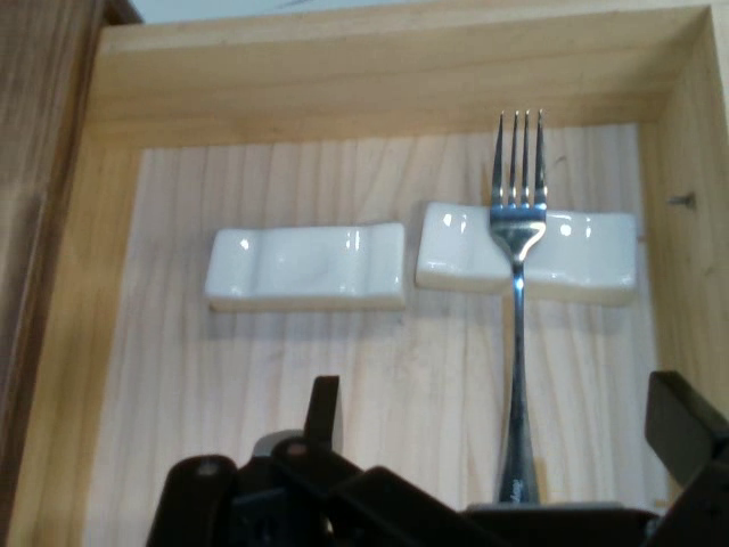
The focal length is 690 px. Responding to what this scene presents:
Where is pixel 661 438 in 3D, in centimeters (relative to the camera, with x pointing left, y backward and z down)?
(-7.0, -16.4, 3.9)

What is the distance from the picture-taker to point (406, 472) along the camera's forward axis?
336 millimetres

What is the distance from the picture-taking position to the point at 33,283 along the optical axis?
280 millimetres

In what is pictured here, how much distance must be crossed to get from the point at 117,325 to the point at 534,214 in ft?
0.768

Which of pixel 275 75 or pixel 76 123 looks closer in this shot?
pixel 76 123

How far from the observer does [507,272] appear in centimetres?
34.0

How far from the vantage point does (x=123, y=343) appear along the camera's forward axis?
1.258ft

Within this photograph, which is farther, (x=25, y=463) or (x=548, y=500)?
(x=548, y=500)

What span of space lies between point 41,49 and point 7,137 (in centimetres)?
4.5

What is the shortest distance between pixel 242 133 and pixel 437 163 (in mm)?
115

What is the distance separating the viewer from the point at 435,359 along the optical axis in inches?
13.81

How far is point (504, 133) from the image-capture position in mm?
384

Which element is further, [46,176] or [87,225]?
[87,225]

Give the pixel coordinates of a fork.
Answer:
(518, 286)

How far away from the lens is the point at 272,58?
335 millimetres

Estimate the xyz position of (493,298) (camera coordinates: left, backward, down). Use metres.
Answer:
(-0.066, -0.356, 0.013)

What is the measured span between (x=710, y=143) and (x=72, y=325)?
13.07 inches

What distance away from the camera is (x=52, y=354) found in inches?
14.26
